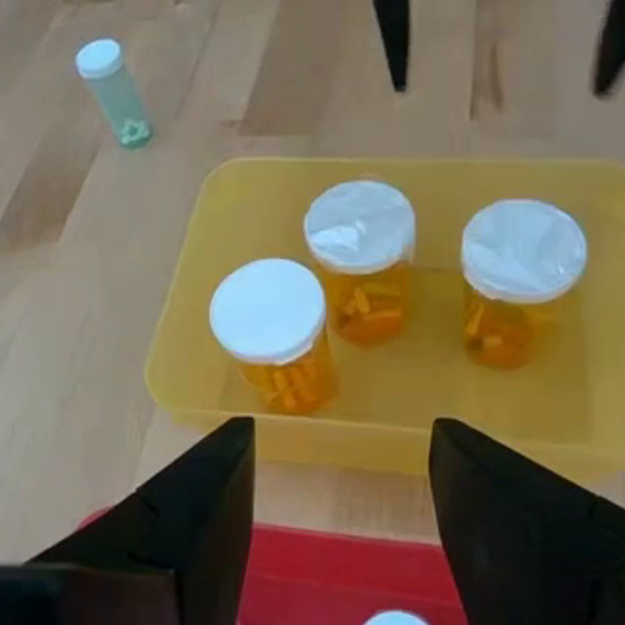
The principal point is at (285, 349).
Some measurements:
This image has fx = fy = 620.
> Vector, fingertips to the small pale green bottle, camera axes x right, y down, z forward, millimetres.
(-114, -172, 256)
